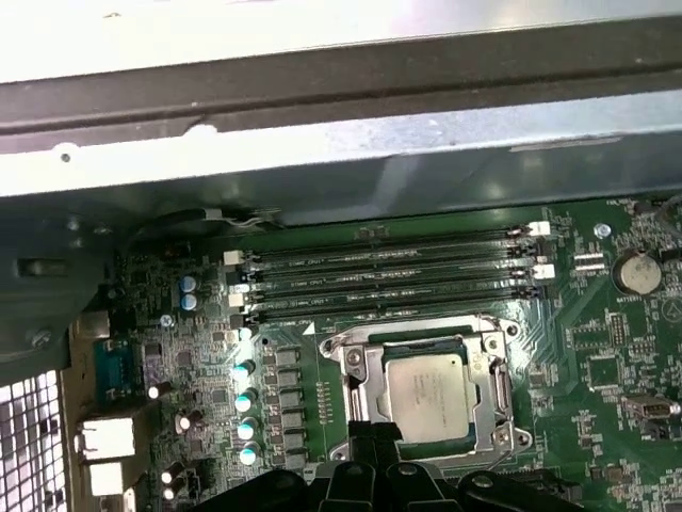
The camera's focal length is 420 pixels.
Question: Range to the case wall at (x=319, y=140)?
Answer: Roughly 0.069 metres

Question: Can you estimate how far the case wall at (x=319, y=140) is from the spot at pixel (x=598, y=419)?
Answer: Roughly 0.222 metres

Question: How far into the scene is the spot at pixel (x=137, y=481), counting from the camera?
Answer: Roughly 0.204 metres

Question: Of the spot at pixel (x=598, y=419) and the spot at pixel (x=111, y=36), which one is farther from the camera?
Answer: The spot at pixel (x=598, y=419)

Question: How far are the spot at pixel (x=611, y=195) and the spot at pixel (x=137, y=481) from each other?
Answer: Roughly 0.277 metres

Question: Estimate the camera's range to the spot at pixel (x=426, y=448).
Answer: Roughly 0.211 metres

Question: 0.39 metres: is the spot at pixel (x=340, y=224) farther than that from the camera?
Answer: No

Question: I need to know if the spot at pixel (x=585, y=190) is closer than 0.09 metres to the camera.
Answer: No

